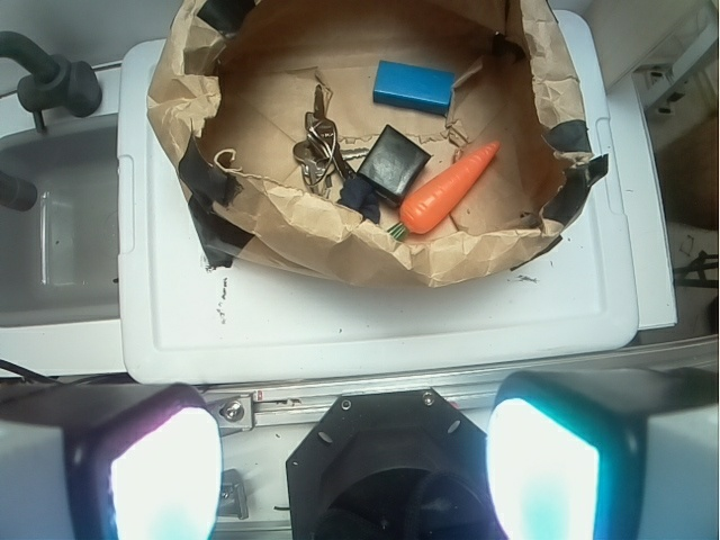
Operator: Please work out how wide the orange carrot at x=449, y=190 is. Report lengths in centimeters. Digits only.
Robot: 2.6
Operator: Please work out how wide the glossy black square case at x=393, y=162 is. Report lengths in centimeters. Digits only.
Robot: 4.0
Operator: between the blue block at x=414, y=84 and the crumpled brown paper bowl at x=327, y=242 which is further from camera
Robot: blue block
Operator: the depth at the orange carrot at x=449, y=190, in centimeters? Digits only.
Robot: 27.7
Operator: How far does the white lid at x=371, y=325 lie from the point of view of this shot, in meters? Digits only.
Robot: 0.299
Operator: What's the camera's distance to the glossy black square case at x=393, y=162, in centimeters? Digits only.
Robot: 28.1
